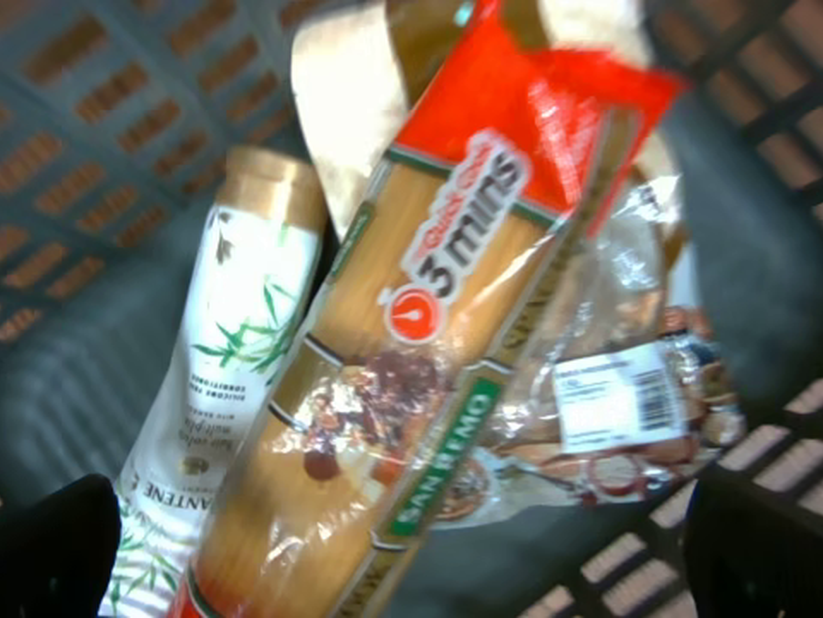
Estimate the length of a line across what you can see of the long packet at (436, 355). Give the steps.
Physical span ≈ 7.3 cm
Edge pixels: (322, 290), (499, 391)
Span in pixels = √((499 − 322)² + (391 − 290)²) = 204 px
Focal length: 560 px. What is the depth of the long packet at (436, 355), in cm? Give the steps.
Distance = focal length × physical span / span in pixels = 560 × 7.3 / 204 = 20.0 cm
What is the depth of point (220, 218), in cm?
22.4
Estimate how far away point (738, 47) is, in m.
0.223
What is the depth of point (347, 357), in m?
0.197
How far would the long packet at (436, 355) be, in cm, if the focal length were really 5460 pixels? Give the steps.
Distance = focal length × physical span / span in pixels = 5460 × 7.3 / 204 = 195.4 cm
